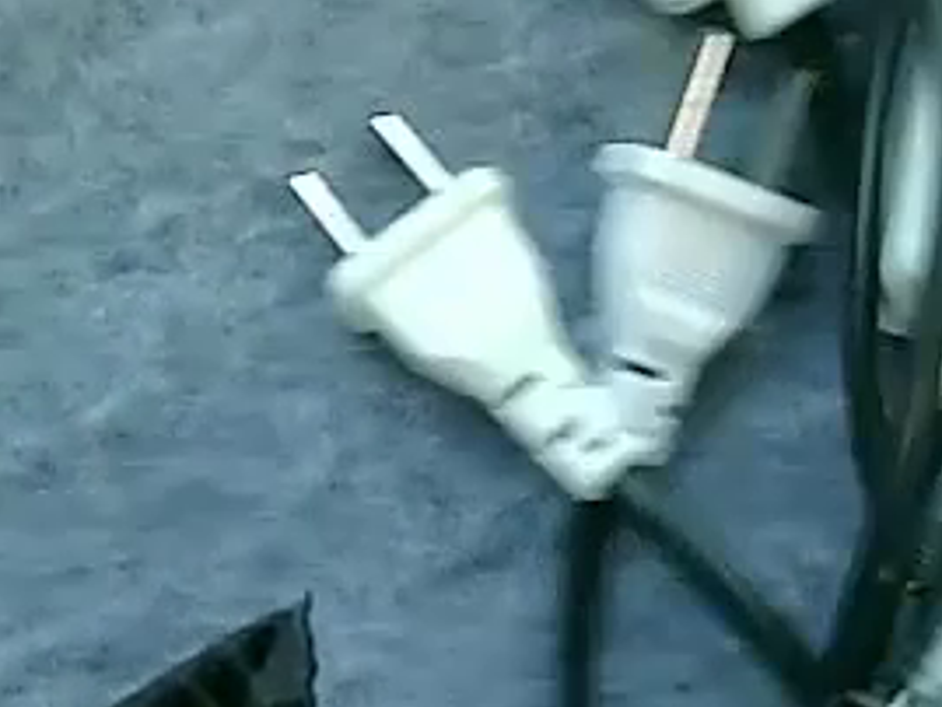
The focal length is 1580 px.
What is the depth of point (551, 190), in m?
0.193
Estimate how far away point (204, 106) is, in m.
0.201
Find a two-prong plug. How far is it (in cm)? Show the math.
Pixel: (453, 288)
Edges: (397, 351), (548, 278)
Size in the image = sqrt((548 - 397)**2 + (351 - 278)**2) = 168 px
Actual size ~ 1.9 cm
Depth = focal length * actual size / size in the image = 1580 * 1.9 / 168 = 17.9 cm
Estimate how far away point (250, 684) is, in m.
0.118
